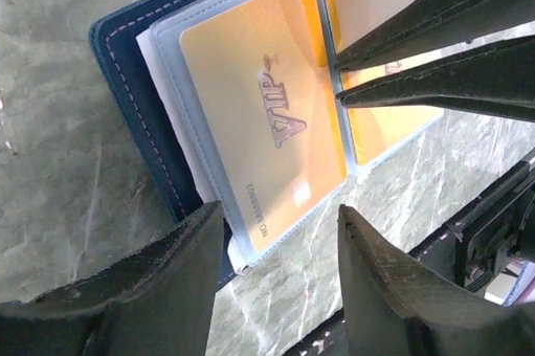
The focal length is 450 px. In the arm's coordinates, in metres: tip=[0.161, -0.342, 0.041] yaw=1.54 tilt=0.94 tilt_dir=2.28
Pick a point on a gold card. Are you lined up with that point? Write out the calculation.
Gold card: at (254, 54)
Going straight down, the gripper lands at: (256, 202)
Offset right in the picture ≈ -0.001 m
Offset up in the picture ≈ 0.050 m
Picture right, in the arm's axes = (cos(yaw), sin(yaw)) = (cos(1.54), sin(1.54)) = (0.031, 1.000)
Picture up, in the arm's axes = (-sin(yaw), cos(yaw)) = (-1.000, 0.031)
Move = offset right × picture right + offset up × picture up = -0.001 × (0.031, 1.000) + 0.050 × (-1.000, 0.031) = (-0.050, 0.001) m
Target = tip + move = (0.161, -0.342) + (-0.050, 0.001) = (0.111, -0.341) m
Length of the move = √((-0.050)² + 0.001²) = 0.050 m
Lined up (within 0.02 m)? 0.050 ≥ 0.02, so no
